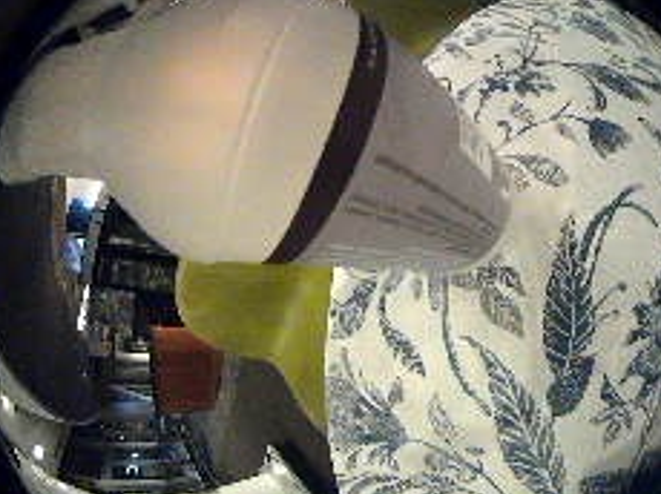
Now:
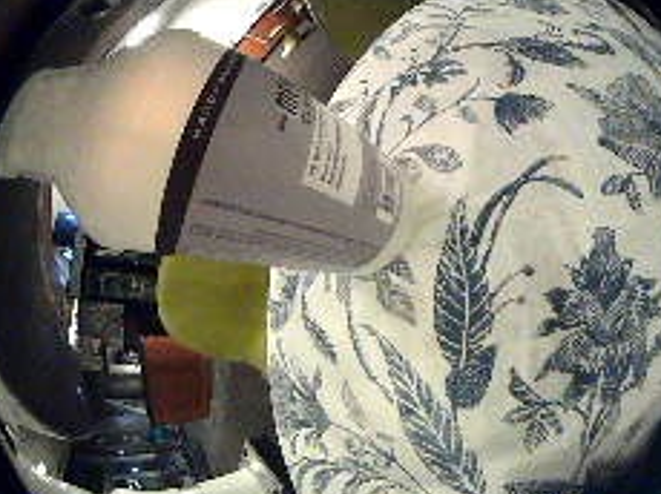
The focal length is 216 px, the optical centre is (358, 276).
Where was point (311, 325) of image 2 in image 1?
[392, 334]
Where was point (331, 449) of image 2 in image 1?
[405, 465]
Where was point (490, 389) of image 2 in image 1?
[584, 395]
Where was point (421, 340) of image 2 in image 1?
[528, 351]
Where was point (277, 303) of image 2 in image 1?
[343, 307]
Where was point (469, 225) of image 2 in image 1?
[578, 241]
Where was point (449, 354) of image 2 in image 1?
[555, 365]
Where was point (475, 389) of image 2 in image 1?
[573, 396]
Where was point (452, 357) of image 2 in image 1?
[557, 367]
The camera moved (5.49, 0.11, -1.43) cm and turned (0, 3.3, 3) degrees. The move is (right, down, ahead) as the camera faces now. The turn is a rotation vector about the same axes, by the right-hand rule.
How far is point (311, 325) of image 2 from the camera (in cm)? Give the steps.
In image 1: (392, 334)
Lens distortion: small
Without the rotation = (392, 334) rotated by (0, -3.3, -3) degrees = (382, 332)
Disparity in x = 382 - 311 = 71 px
Pixels from centre = 382 - 358 = 24 px
Depth = (focal length * move right - pixels from centre * move ahead) / disparity = (216 * 5.49 - 24 * (-1.43)) / 71 = (1185.84 - (-34.32)) / 71 = 1220.16 / 71 = 17.2 cm
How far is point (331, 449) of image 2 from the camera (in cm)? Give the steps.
In image 1: (405, 465)
Lens distortion: too large to triangulate
Depth by eye ~ 14.0 cm
